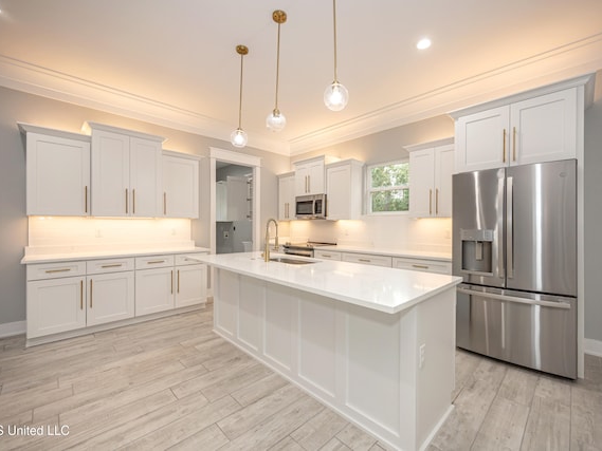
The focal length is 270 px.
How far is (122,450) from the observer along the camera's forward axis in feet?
5.19

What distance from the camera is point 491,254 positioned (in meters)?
2.49

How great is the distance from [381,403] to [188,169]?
13.6ft

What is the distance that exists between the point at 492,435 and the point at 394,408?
669mm

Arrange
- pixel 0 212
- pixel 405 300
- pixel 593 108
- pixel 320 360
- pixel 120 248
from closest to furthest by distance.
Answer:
pixel 405 300, pixel 320 360, pixel 593 108, pixel 0 212, pixel 120 248

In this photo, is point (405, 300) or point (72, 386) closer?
point (405, 300)

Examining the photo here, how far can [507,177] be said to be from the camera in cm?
240

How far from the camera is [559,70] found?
271cm

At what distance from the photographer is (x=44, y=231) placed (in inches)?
137

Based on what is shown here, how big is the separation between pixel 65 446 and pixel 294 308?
1.54 m

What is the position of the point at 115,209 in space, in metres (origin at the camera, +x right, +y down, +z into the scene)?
(-2.40, -0.21, 3.64)

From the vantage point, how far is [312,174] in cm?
504

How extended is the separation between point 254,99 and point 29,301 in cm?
355

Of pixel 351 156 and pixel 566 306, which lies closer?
pixel 566 306

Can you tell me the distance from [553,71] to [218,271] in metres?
4.29

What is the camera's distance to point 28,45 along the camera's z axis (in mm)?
2891

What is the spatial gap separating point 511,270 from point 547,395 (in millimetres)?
976

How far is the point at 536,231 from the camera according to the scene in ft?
7.37

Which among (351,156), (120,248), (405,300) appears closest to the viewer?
(405,300)

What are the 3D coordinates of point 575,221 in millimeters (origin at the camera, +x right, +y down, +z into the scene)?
(2246, -34, 2076)

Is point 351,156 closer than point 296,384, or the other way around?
point 296,384

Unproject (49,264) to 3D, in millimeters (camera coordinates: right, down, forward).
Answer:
(-2713, 424, 3070)

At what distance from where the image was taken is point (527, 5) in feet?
6.91
